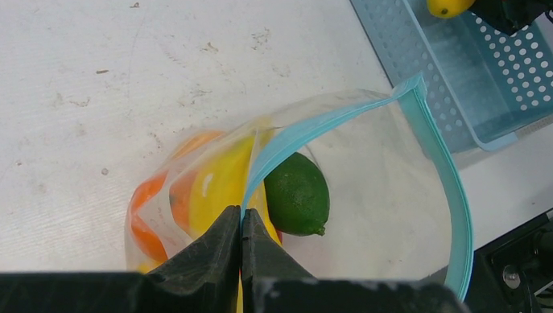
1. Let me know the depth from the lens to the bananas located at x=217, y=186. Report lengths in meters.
0.227
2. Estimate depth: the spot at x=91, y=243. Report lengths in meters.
0.316
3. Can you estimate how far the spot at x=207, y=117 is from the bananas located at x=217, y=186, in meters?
0.180
